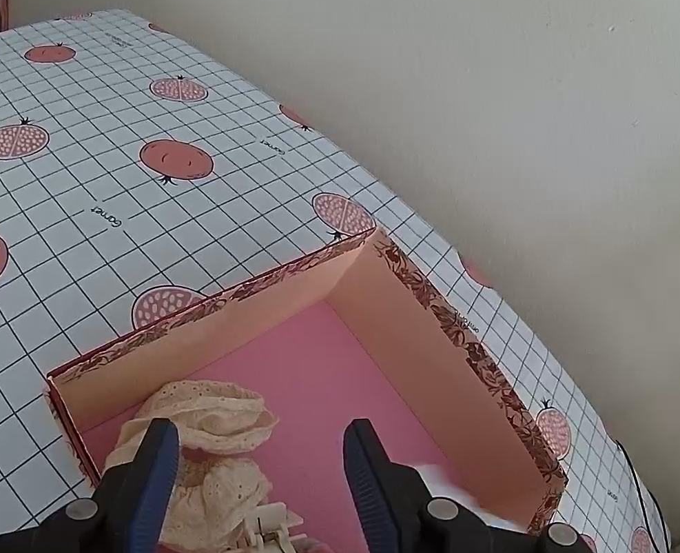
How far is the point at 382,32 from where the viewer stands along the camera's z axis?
1.556 ft

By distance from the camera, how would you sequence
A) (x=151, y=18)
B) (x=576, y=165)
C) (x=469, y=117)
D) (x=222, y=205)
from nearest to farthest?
(x=222, y=205) → (x=576, y=165) → (x=469, y=117) → (x=151, y=18)

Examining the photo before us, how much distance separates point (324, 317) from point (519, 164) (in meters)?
0.312

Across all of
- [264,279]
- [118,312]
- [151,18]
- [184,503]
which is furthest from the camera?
[151,18]

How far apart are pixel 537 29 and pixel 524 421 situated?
0.401m

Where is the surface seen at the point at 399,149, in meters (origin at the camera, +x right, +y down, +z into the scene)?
(0.082, -0.166, 0.540)

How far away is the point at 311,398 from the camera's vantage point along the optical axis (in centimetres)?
29.2

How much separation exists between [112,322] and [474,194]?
436mm

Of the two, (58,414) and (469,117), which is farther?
(469,117)

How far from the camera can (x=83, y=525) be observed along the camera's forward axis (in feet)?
0.185

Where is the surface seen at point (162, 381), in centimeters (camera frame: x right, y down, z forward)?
(-10.7, 6.4, 23.5)

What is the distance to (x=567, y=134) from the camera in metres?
0.417

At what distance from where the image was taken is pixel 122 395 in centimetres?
20.6

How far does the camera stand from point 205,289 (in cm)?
30.9

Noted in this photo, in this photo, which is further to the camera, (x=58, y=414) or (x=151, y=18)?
(x=151, y=18)

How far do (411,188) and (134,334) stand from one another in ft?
1.488

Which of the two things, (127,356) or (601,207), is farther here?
(601,207)

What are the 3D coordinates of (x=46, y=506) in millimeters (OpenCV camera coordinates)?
(-159, 128, 167)

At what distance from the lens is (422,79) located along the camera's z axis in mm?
480

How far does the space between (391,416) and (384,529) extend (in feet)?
0.821

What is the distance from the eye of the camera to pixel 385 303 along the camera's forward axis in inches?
12.37

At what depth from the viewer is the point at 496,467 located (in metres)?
0.283

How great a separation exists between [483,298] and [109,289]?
0.390 m
